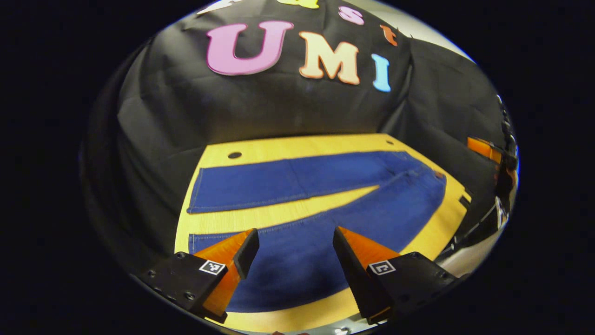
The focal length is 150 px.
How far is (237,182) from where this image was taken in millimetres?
380

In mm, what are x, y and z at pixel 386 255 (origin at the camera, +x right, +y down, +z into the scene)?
(63, 68, 74)

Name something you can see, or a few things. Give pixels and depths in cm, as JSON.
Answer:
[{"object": "cuffs", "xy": [194, 208], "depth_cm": 28.0}, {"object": "tabletop", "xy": [260, 151], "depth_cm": 56.1}, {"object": "jeans", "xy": [294, 179], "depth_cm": 40.3}]

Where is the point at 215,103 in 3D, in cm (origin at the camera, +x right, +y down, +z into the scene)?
(-33.2, -31.1, 48.3)

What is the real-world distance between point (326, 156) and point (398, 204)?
0.319 metres

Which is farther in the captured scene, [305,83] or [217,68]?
[305,83]

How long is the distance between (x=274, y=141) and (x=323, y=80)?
0.400m

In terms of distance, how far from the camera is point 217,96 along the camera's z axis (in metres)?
0.466

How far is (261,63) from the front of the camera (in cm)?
43.2

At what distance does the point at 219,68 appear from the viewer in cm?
38.7

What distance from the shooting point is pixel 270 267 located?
184 millimetres

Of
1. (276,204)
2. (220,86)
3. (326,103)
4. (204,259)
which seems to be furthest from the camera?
(326,103)

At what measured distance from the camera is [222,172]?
16.42 inches

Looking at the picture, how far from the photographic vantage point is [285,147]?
0.602m

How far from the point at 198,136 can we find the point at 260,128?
29.1 centimetres

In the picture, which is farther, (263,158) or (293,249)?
(263,158)

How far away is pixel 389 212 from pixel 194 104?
2.554 ft

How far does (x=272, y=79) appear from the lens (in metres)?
0.498
